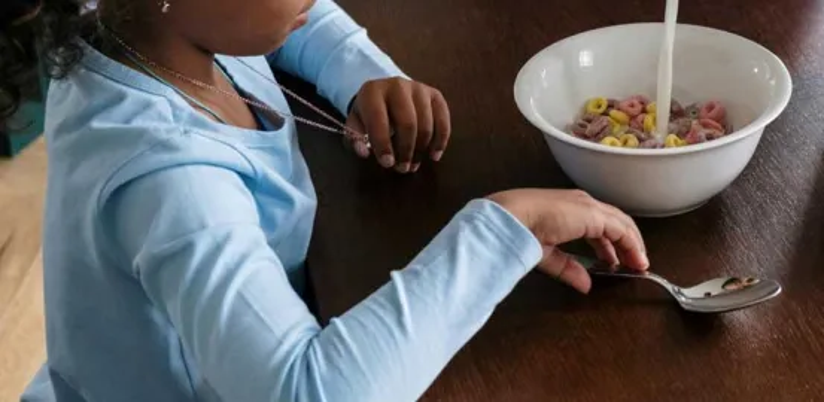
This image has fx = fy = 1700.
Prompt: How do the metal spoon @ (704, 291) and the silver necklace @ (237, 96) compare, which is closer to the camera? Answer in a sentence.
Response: Between the metal spoon @ (704, 291) and the silver necklace @ (237, 96), the one closer to the camera is the metal spoon.

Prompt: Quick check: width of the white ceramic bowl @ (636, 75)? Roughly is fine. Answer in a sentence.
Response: In reality, the white ceramic bowl @ (636, 75) is 6 in wide.

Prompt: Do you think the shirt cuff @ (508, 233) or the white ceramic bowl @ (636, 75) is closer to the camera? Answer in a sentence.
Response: Between the white ceramic bowl @ (636, 75) and the shirt cuff @ (508, 233), the nearer to the camera turns out to be the shirt cuff.

